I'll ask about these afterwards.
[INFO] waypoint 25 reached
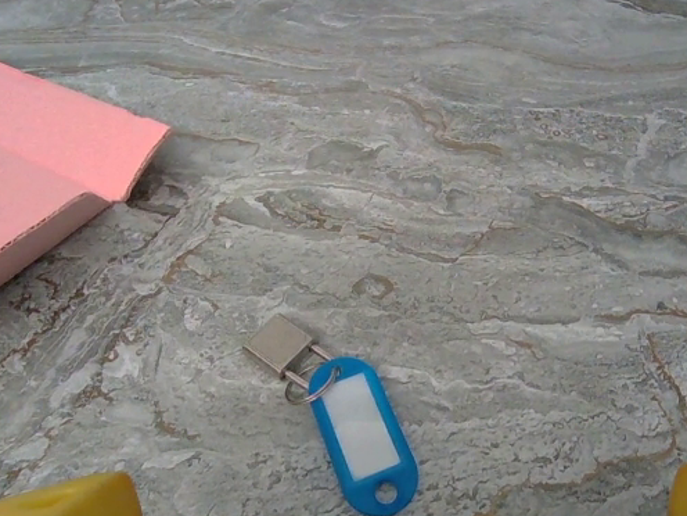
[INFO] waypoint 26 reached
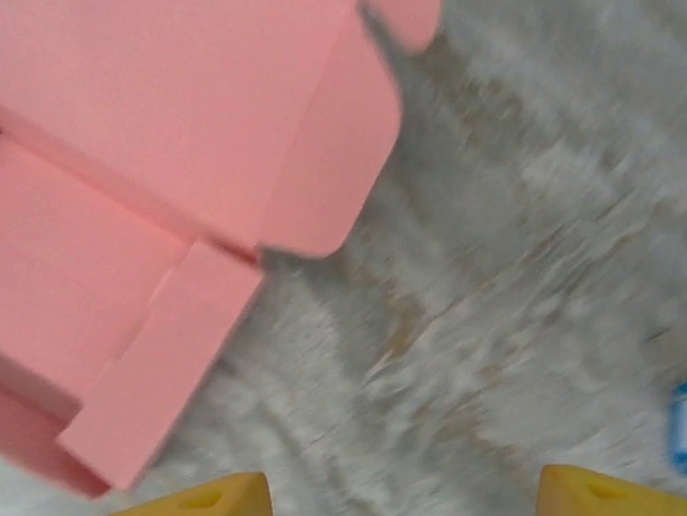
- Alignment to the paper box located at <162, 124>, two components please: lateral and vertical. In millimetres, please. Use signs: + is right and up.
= -92, 41
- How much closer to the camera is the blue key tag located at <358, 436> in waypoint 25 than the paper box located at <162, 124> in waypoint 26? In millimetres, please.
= 50
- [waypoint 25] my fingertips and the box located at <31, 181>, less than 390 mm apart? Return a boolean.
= true
